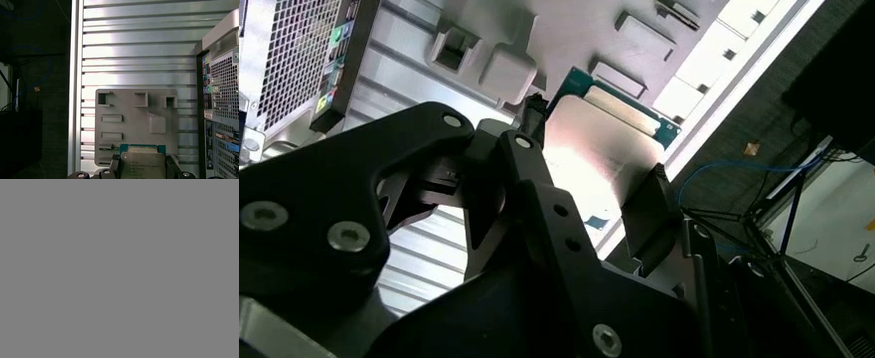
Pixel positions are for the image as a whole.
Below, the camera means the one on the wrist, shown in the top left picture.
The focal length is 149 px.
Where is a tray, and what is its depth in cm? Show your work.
Pixel: (136, 116)
Opposite edges: (94, 126), (178, 126)
Size in pixels = 178 − 94 = 84 px
True size ≈ 22.0 cm
Depth = focal length × true size ÷ size in pixels = 149 × 22.0 ÷ 84 = 39.0 cm
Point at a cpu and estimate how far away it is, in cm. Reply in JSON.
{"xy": [142, 162], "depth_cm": 14.6}
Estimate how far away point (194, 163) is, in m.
0.378
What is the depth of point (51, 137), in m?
1.386
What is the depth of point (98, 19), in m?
0.424
